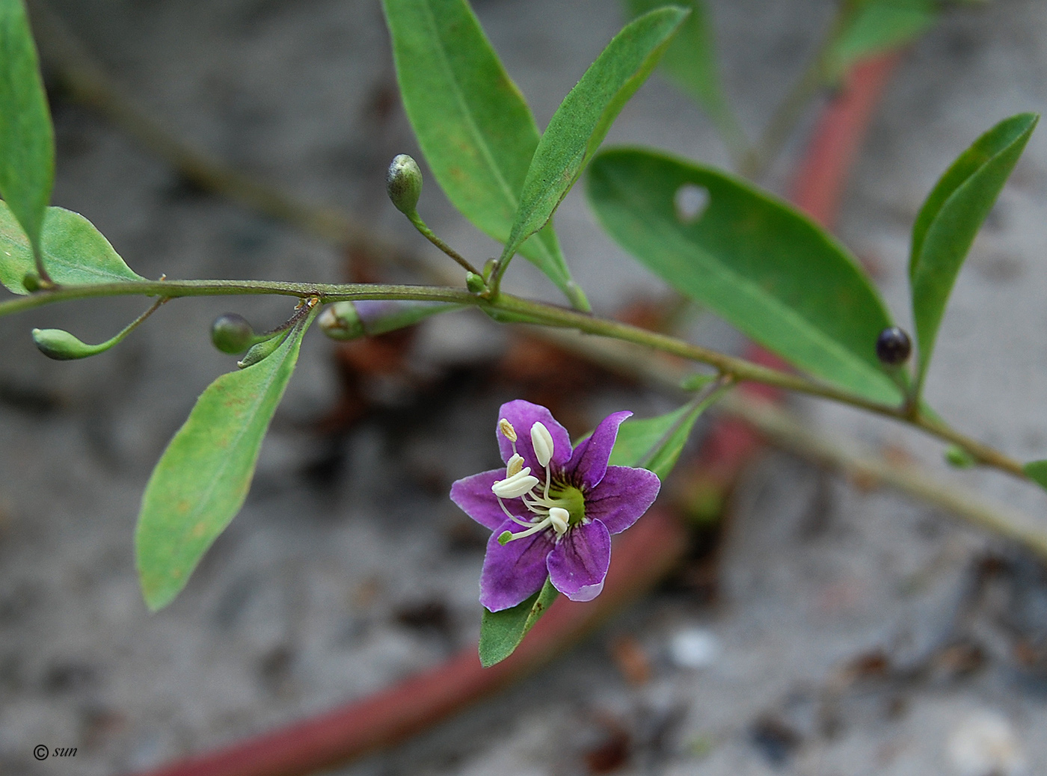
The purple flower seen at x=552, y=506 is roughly 1.5 cm across.
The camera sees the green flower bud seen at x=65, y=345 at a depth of 9.1 cm.
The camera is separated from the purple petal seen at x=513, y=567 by 9.3 cm.
